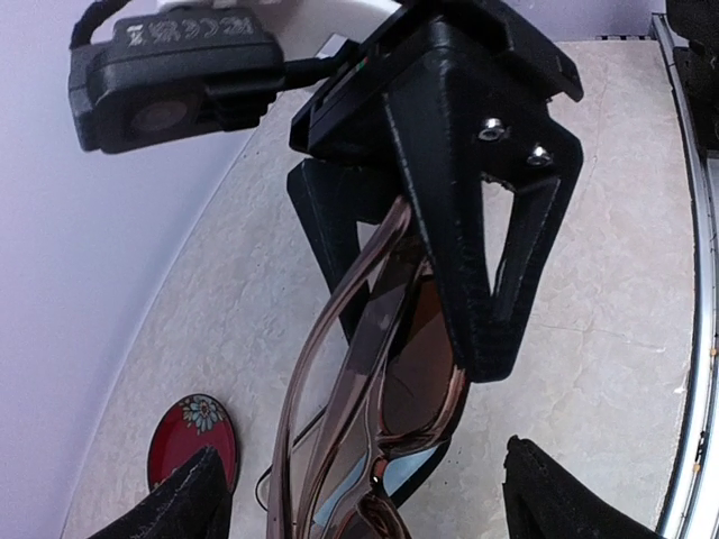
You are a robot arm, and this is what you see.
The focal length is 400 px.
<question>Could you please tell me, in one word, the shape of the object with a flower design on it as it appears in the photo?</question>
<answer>Oval</answer>
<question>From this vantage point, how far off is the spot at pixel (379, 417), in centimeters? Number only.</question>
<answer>11.0</answer>
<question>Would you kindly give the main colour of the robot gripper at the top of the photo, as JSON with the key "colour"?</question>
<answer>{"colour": "black"}</answer>
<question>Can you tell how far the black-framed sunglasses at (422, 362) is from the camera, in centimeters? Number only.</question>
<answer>10.6</answer>
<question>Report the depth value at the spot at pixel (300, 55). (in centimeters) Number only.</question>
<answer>10.8</answer>
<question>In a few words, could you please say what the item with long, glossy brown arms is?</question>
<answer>A pair of glasses</answer>
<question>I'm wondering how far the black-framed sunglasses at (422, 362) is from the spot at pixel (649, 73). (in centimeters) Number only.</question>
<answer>49.5</answer>
